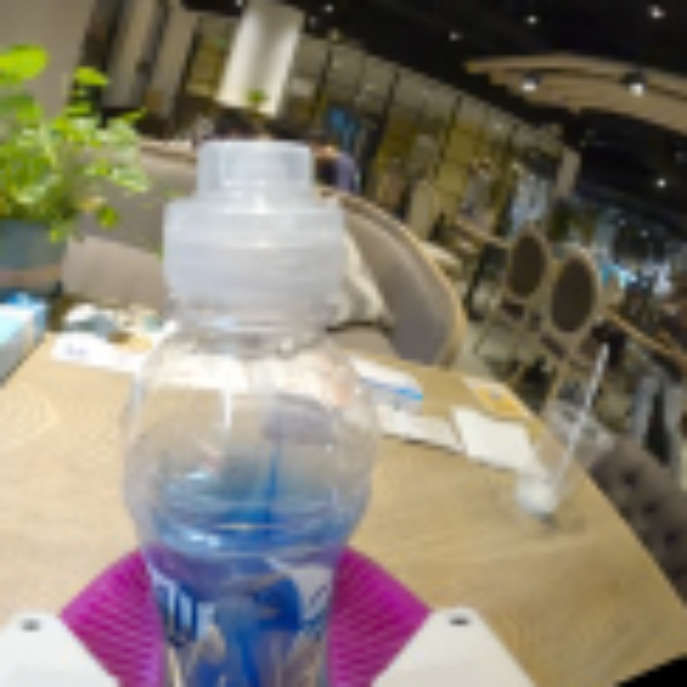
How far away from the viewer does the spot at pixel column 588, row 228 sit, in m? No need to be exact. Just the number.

6.43

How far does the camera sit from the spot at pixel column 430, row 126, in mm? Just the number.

6129

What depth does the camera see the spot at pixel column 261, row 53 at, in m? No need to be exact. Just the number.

4.58

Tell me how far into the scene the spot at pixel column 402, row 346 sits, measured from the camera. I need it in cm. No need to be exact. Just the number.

143

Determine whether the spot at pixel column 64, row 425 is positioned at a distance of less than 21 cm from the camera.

no

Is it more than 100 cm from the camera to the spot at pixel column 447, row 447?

no

